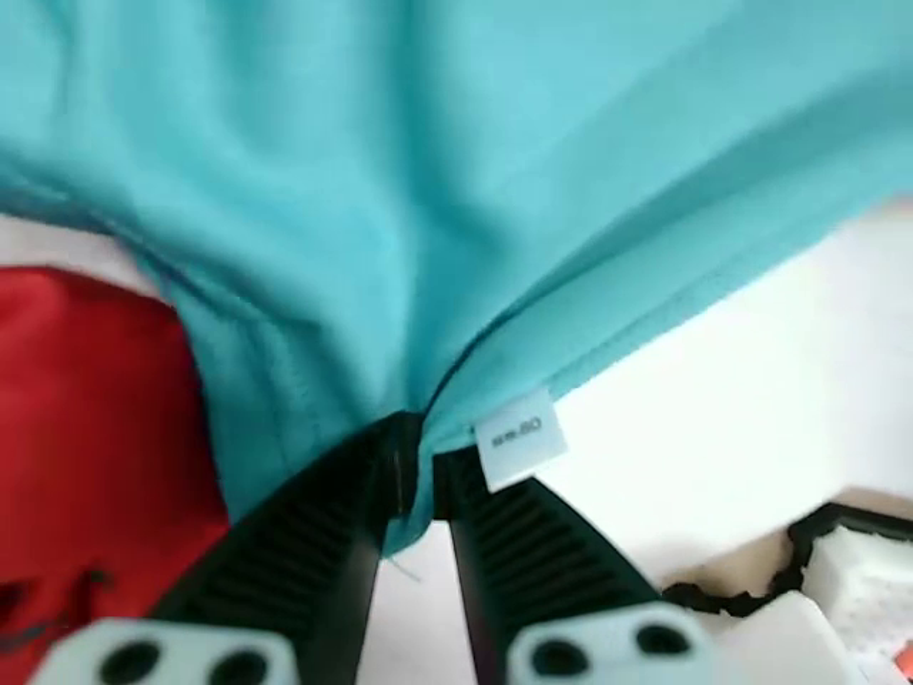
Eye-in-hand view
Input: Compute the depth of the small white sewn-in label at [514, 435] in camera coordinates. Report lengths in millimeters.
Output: 115 mm.
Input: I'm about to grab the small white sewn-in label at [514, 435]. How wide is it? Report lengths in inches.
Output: 0.6 in.
